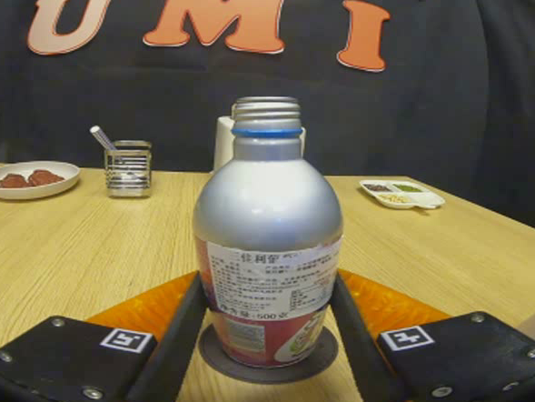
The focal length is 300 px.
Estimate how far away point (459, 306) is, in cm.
22.7
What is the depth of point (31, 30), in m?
0.637
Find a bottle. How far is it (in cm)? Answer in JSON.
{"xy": [270, 222], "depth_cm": 10.1}
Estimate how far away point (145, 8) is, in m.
0.692
